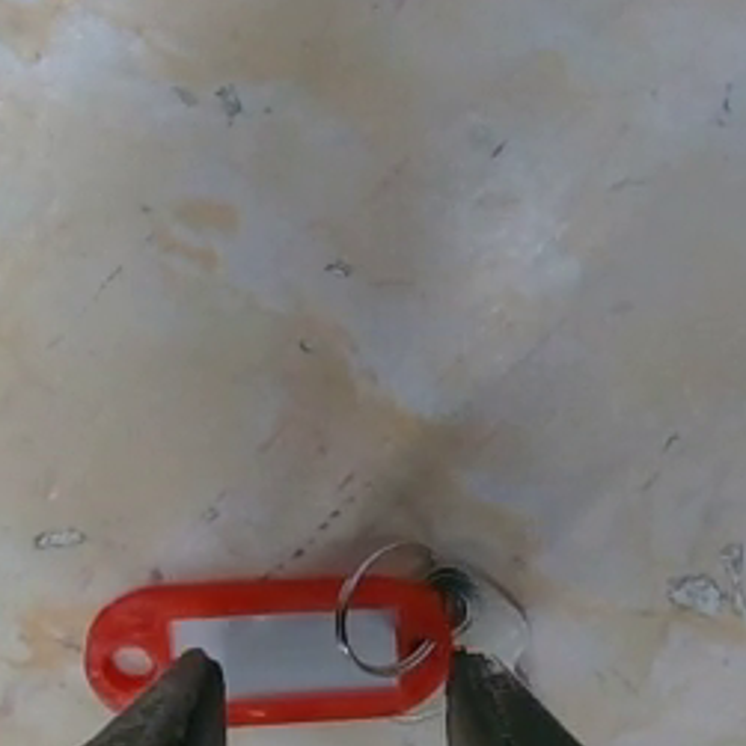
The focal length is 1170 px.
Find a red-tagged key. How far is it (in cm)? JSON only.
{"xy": [268, 634], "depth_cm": 15.3}
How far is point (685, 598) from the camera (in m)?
0.161
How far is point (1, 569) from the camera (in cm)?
14.9
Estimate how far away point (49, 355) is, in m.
0.137
